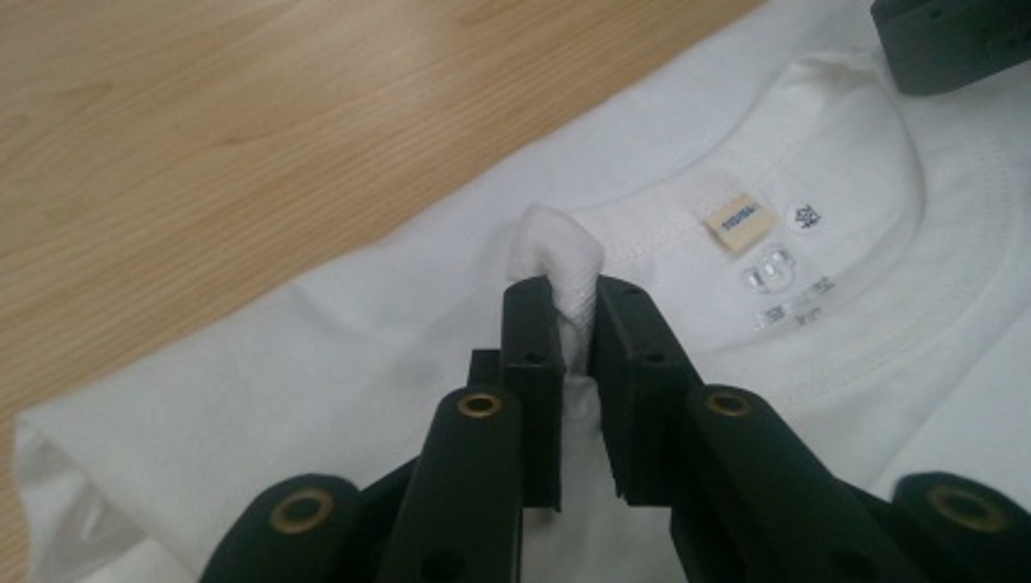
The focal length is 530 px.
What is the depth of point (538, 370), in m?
0.074
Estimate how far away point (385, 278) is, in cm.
10.8
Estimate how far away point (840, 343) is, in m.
0.120
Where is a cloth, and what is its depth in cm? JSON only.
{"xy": [879, 346], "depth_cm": 12.2}
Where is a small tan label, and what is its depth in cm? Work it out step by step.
Pixel: (740, 224)
Edge pixels: (725, 207), (758, 240)
Size in the image = √((758 - 725)² + (240 - 207)²) = 47 px
True size ≈ 1.2 cm
Depth = focal length × true size / size in the image = 530 × 1.2 / 47 = 13.5 cm
